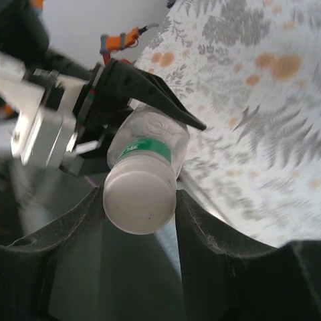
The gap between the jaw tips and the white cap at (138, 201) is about 1.2 centimeters.
